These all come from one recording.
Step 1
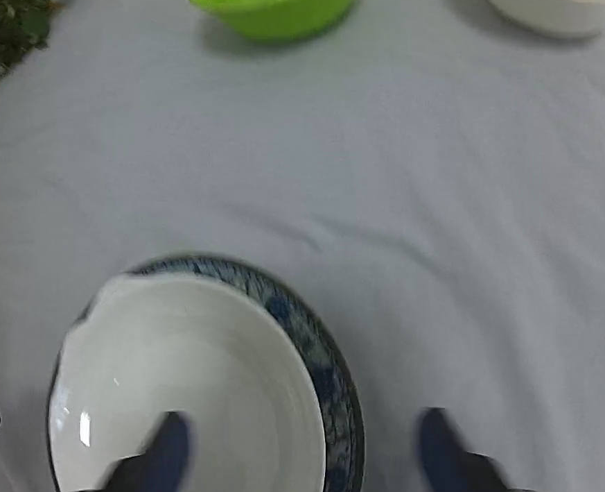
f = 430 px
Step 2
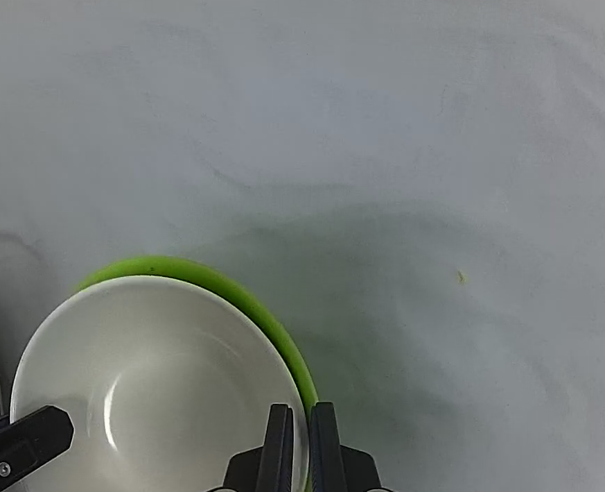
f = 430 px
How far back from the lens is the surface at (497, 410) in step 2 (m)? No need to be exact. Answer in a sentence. The z-distance from the camera to the surface at (497, 410) in step 2 is 0.12 m.
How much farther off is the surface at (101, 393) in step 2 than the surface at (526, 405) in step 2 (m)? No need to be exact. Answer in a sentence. With the surface at (526, 405) in step 2 set to zero depth, the surface at (101, 393) in step 2 sits at 0.03 m.
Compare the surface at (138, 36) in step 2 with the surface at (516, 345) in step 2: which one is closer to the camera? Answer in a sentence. Comparing how far the surface at (138, 36) in step 2 and the surface at (516, 345) in step 2 are from the camera, the nearer is the surface at (516, 345) in step 2.
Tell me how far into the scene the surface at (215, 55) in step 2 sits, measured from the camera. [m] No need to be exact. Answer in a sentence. Along the camera's viewing axis, the surface at (215, 55) in step 2 is 0.16 m out.
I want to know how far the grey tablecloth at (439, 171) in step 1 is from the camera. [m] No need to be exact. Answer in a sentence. The distance from the camera to the grey tablecloth at (439, 171) in step 1 comes out to 0.19 m.
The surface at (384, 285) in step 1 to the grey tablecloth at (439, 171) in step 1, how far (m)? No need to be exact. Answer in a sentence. The Euclidean distance from the surface at (384, 285) in step 1 to the grey tablecloth at (439, 171) in step 1 measures 0.06 m.
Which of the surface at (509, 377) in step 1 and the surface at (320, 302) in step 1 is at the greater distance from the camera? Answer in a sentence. Ranking the surface at (509, 377) in step 1 and the surface at (320, 302) in step 1 by depth, the farther comes out as the surface at (320, 302) in step 1.
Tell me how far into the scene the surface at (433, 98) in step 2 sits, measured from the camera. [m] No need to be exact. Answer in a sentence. The camera depth at the surface at (433, 98) in step 2 is 0.13 m.
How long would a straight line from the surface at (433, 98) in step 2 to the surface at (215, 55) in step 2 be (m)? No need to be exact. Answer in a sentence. The surface at (215, 55) in step 2 lies at a distance from the surface at (433, 98) in step 2 of about 0.09 m.
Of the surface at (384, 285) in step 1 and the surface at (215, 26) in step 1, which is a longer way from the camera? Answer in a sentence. Between the surface at (384, 285) in step 1 and the surface at (215, 26) in step 1, the more distant from the lens is the surface at (215, 26) in step 1.
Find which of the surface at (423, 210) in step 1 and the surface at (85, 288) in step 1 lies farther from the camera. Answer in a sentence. In terms of distance to the camera, between the surface at (423, 210) in step 1 and the surface at (85, 288) in step 1 the larger belongs to the surface at (85, 288) in step 1.
